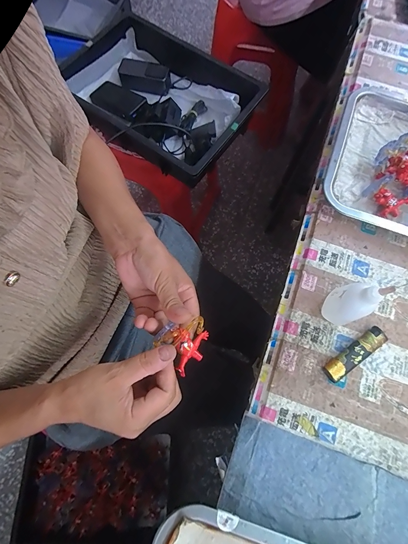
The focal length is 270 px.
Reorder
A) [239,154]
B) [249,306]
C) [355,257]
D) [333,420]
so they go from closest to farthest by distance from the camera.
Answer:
1. [333,420]
2. [355,257]
3. [249,306]
4. [239,154]

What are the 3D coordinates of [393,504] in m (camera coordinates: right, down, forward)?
(0.183, 0.225, 0.261)

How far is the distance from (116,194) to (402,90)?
446 mm

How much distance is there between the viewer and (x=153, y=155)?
0.60 m

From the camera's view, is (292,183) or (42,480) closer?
(42,480)

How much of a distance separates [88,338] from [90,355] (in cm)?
2.6

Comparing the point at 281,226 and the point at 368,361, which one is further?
the point at 281,226

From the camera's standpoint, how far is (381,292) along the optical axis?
23.4 cm

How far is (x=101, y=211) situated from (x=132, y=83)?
0.58 metres

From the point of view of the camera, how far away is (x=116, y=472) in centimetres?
77.7

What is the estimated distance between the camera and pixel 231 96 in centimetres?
66.4

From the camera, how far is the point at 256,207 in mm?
1144

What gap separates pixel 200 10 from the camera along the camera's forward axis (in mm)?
1522

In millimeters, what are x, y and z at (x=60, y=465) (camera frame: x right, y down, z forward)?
(-419, 563, 790)

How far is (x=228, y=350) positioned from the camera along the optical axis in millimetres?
568

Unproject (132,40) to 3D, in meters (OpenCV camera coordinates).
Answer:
(-0.194, -0.626, 0.734)

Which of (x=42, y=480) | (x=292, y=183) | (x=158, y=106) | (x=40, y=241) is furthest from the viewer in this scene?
(x=292, y=183)

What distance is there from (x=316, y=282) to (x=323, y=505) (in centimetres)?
22.2

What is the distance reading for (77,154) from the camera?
0.33 m

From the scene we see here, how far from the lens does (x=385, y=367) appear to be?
0.30 meters

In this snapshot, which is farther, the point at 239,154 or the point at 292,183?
the point at 239,154

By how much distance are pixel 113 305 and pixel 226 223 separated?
0.80m

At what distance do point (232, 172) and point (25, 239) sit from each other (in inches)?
42.44
